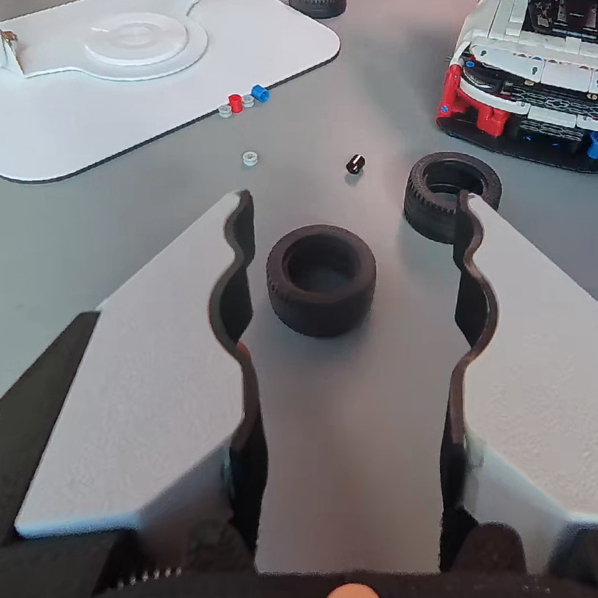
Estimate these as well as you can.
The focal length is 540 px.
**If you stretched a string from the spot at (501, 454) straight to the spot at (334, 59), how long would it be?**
Straight line: 32.9 centimetres.

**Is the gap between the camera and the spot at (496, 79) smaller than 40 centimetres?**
Yes.

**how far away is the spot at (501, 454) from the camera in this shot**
About 6.9 centimetres from the camera.

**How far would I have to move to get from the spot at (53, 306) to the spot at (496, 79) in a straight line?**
Roughly 23.6 centimetres in a straight line.

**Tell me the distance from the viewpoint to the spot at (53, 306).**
Looks like 23.2 centimetres.

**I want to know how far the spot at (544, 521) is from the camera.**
It's 6.4 centimetres away.

